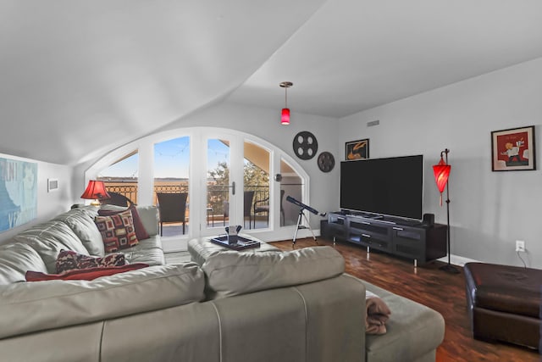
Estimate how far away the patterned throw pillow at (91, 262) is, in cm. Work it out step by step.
Edges: (55, 263), (124, 255)
True size ≈ 35.2 cm
Apparent size = √((124 − 55)² + (263 − 255)²) = 69 px
Focal length ≈ 280 px
Depth = focal length × true size / apparent size = 280 × 35.2 / 69 = 142.8 cm
